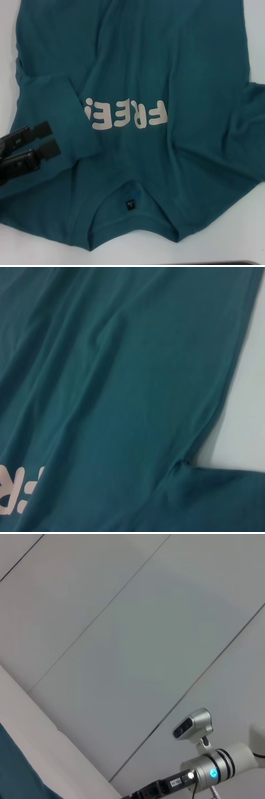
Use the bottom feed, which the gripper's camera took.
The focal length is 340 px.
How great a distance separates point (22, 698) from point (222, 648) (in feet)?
1.90

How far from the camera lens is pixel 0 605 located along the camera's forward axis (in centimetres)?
117.8

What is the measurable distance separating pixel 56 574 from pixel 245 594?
2.018 feet

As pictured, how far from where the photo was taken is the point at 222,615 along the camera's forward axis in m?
0.97

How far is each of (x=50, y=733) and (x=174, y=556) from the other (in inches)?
25.49

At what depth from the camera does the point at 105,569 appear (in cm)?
110.7

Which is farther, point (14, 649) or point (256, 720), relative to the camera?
point (14, 649)

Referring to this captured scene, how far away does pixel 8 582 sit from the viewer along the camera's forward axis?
1.19 m

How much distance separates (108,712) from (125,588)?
397 mm

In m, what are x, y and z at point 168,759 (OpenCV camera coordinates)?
(0.095, 0.246, 0.893)

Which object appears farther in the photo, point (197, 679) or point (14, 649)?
point (14, 649)

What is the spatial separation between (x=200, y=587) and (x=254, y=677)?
0.31 m

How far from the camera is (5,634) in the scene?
1147mm

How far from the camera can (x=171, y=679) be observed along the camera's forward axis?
95.4 cm

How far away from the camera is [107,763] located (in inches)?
36.62

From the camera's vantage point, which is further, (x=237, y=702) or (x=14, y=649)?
(x=14, y=649)

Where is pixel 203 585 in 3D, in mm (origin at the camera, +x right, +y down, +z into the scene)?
(209, -241, 1007)

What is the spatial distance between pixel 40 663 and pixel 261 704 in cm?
67.0

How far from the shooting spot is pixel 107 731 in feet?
3.14

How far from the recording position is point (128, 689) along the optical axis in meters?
0.98

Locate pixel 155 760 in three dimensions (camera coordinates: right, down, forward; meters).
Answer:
(0.062, 0.250, 0.901)
